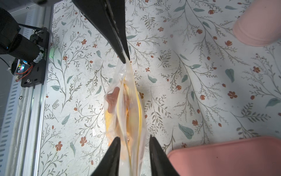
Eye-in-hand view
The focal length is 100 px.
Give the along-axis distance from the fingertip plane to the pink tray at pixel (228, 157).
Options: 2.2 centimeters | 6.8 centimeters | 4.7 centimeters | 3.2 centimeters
4.7 centimeters
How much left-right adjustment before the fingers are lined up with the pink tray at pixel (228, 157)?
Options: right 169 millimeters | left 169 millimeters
right 169 millimeters
